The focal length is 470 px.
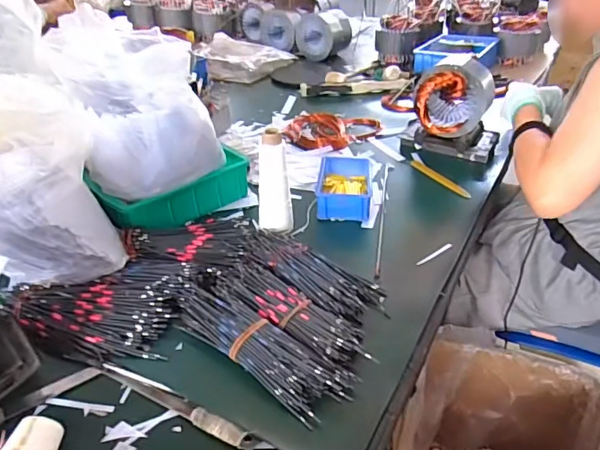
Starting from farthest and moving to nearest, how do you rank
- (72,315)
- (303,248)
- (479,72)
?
(479,72) > (303,248) > (72,315)

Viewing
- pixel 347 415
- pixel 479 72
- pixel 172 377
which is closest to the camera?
pixel 347 415

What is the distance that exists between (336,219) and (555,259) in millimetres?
466

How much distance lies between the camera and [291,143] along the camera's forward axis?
42.64 inches

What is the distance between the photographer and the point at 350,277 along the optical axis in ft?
2.20

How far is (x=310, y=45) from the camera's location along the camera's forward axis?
5.591 feet

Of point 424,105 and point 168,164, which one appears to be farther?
point 424,105

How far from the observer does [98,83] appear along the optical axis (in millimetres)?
710

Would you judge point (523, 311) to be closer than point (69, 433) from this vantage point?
No

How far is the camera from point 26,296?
2.101ft

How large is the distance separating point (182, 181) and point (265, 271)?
22.1 centimetres

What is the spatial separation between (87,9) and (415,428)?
42.26 inches

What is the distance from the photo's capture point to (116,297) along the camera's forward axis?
2.088 feet

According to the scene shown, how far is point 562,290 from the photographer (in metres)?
0.90

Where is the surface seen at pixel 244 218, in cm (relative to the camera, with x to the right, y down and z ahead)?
(-9.6, -1.1, 83.6)

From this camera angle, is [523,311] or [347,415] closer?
[347,415]

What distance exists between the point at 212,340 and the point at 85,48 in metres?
0.57

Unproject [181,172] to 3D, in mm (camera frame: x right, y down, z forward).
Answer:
(-188, -83, 767)

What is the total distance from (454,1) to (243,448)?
6.614ft

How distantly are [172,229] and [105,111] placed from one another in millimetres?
218

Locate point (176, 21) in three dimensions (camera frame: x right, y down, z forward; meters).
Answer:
(-0.515, -0.856, 2.028)

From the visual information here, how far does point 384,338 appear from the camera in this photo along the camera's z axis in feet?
1.95

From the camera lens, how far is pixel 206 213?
2.800 feet
